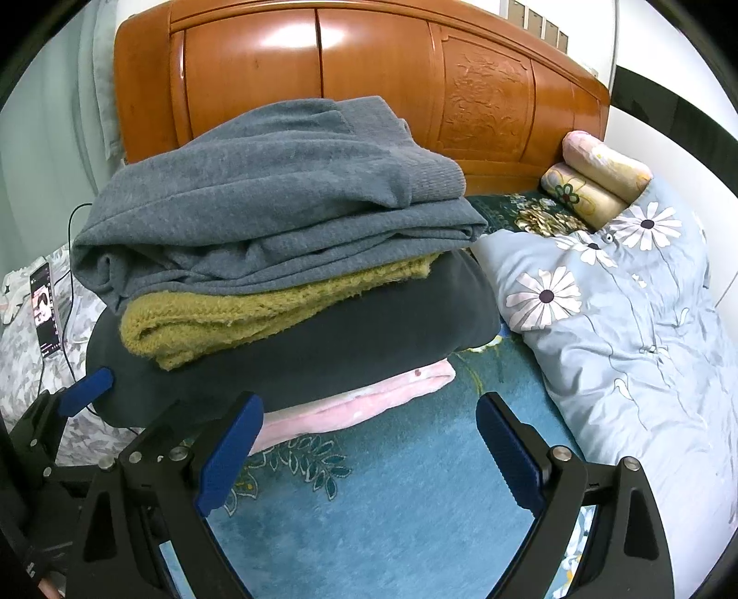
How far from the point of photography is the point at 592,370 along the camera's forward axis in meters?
0.321

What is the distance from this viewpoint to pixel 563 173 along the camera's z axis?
0.772 m

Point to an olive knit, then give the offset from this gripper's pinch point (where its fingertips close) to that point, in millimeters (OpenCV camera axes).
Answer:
(258, 314), offset (-61, -38, 20)

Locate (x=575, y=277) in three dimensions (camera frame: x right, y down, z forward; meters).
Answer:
(0.391, -0.072, 0.424)

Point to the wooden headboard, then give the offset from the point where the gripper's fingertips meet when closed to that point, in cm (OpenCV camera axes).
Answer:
(369,79), offset (0.3, -52.5, 30.3)

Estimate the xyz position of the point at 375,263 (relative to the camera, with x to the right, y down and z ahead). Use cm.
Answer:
(0.4, -3.0, 16.1)

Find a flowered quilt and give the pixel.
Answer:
(623,323)

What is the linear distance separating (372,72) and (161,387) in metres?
0.633

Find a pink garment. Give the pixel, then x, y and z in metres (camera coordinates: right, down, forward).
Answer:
(369, 401), at (0.002, 0.103, 0.331)

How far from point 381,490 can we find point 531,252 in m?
0.482

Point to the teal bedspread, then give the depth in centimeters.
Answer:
(392,507), 26.2 centimeters

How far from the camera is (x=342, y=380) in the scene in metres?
0.200

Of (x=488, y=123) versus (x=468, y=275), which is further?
(x=488, y=123)

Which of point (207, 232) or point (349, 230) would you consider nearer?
point (207, 232)

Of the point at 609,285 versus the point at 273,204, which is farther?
the point at 609,285

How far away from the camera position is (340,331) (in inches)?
7.55

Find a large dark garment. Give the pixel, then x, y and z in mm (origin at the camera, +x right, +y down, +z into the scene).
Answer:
(323,360), at (-30, 30, 189)

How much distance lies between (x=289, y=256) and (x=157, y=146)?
1.689ft

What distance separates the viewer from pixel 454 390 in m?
0.370

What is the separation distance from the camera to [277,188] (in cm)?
12.1

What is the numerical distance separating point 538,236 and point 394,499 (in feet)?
1.911

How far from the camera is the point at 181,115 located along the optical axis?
336mm

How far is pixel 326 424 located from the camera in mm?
308
